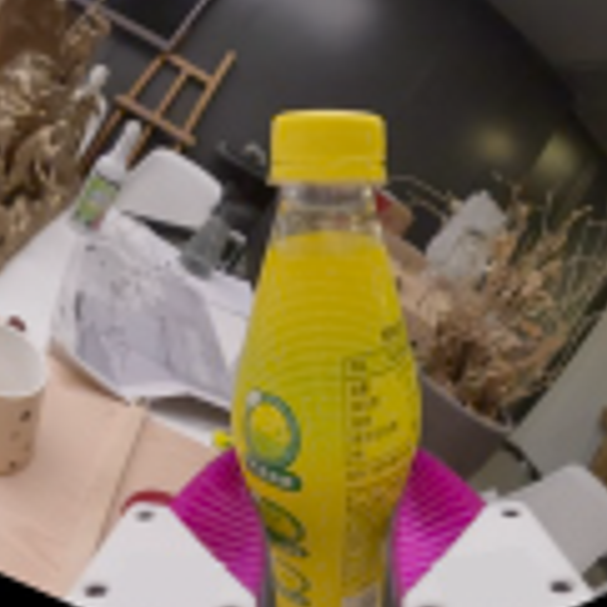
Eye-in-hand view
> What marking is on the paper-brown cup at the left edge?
It has small dark spots on it.
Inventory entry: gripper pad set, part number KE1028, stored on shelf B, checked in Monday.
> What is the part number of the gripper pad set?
KE1028
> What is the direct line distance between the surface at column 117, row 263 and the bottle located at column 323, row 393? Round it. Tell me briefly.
It comes to 0.7 metres.
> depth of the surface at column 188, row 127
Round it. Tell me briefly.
2.2 metres or so.
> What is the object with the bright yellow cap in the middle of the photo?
It is a drink bottle.
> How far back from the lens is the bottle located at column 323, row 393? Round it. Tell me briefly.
Estimated at 0.1 metres.
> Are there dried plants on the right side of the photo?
Yes, there are dry, tan-coloured plants on the right.
